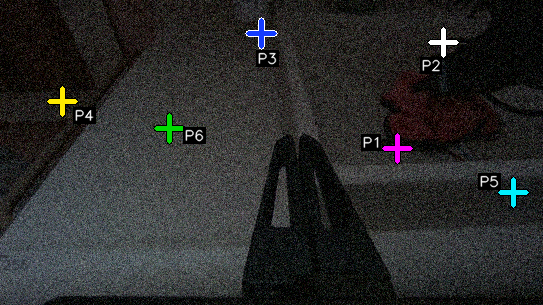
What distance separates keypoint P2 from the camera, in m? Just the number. 0.438
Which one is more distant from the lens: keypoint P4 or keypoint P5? keypoint P4
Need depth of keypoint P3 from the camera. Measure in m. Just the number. 0.486
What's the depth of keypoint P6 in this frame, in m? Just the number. 0.312
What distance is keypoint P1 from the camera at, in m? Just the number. 0.363
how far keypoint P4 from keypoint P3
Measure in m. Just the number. 0.501
